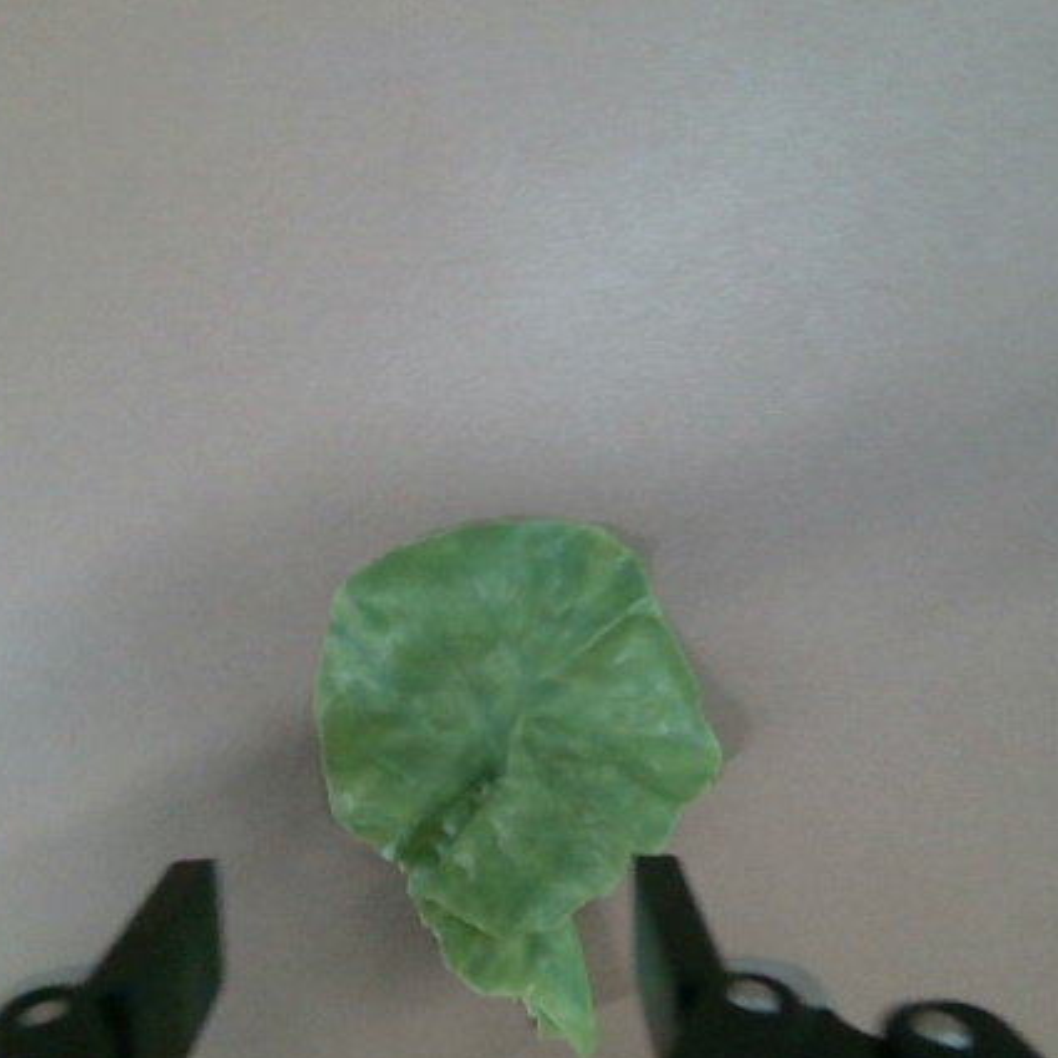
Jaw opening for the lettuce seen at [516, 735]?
~10.8 cm.
